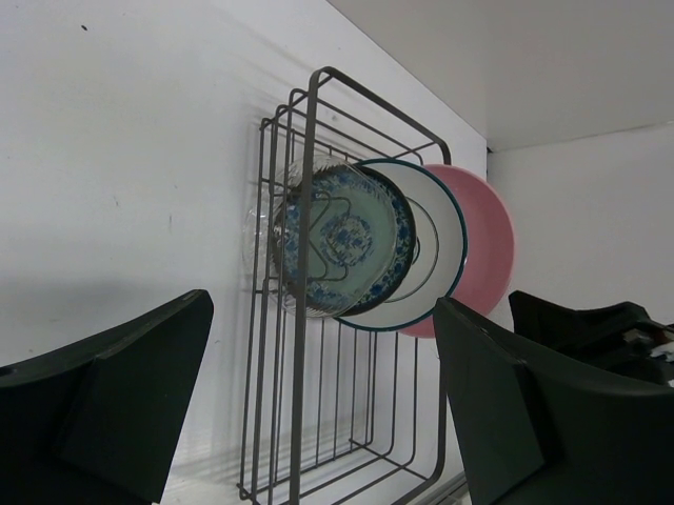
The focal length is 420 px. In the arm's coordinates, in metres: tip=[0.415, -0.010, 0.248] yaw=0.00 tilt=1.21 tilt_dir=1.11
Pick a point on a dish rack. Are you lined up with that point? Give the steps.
Dish rack: at (333, 386)
Spot straight below the gripper: (81, 299)
Gap right in the picture ≈ 0.286 m
Gap up in the picture ≈ -0.103 m
Picture right, in the arm's axes = (cos(yaw), sin(yaw)) = (cos(0.00), sin(0.00)) = (1.000, 0.000)
Picture up, in the arm's axes = (-sin(yaw), cos(yaw)) = (0.000, 1.000)
Move = gap right * picture right + gap up * picture up = 0.286 * (1.000, 0.000) + (-0.103) * (0.000, 1.000) = (0.286, -0.103) m
New position = tip + move = (0.415, -0.010) + (0.286, -0.103) = (0.701, -0.113) m
Distance to move = sqrt(0.286^2 + (-0.103)^2) = 0.304 m
Lined up (within 0.02 m)? 0.304 >= 0.02, so no
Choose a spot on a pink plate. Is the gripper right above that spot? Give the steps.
Pink plate: at (488, 273)
Spot straight below the gripper: (81, 299)
Gap right in the picture ≈ 0.332 m
Gap up in the picture ≈ 0.033 m
Picture right, in the arm's axes = (cos(yaw), sin(yaw)) = (cos(0.00), sin(0.00)) = (1.000, 0.000)
Picture up, in the arm's axes = (-sin(yaw), cos(yaw)) = (0.000, 1.000)
Move = gap right * picture right + gap up * picture up = 0.332 * (1.000, 0.000) + 0.033 * (0.000, 1.000) = (0.332, 0.033) m
New position = tip + move = (0.415, -0.010) + (0.332, 0.033) = (0.747, 0.023) m
Distance to move = sqrt(0.332^2 + 0.033^2) = 0.334 m
Lined up (within 0.02 m)? 0.334 >= 0.02, so no
